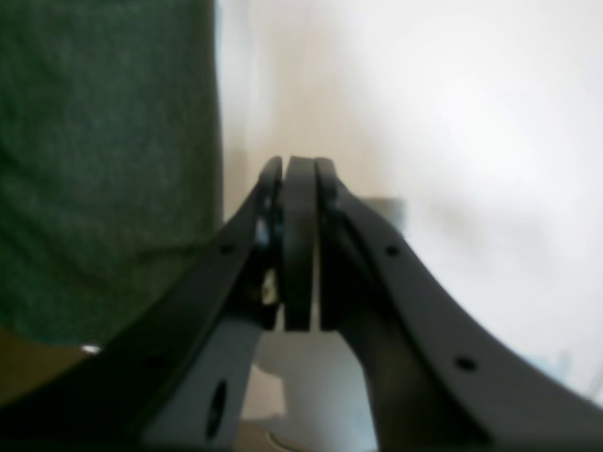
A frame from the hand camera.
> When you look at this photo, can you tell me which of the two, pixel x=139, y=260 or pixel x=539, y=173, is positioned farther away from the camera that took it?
pixel x=139, y=260
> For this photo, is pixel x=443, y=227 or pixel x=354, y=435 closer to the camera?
pixel x=443, y=227
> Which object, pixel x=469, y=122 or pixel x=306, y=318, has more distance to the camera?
pixel x=469, y=122
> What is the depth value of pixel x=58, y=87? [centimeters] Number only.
16.5
